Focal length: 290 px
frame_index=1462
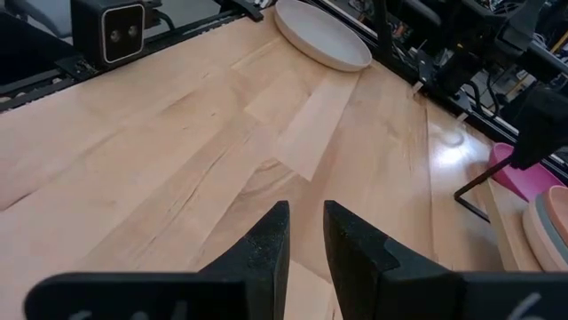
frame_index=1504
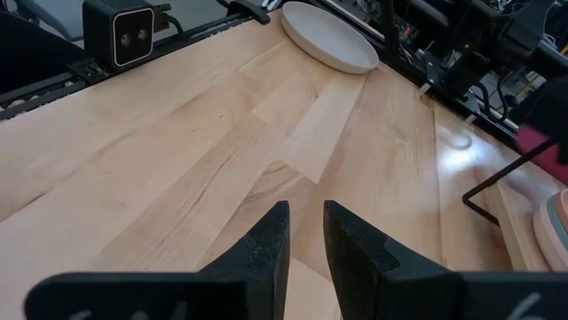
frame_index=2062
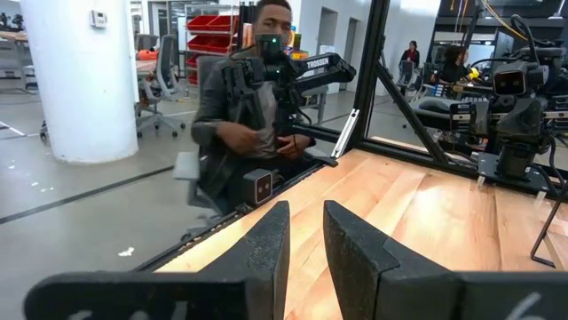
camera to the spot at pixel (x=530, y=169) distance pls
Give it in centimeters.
64.9
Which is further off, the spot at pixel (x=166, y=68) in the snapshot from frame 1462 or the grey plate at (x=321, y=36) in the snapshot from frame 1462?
grey plate at (x=321, y=36) in the snapshot from frame 1462
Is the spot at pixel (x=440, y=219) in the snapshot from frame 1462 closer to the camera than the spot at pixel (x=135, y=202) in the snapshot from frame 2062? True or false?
true
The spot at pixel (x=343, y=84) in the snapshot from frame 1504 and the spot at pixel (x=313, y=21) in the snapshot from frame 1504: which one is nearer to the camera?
spot at pixel (x=343, y=84) in the snapshot from frame 1504
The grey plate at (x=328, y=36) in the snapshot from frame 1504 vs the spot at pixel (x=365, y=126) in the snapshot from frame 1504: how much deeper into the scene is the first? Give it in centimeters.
13.6
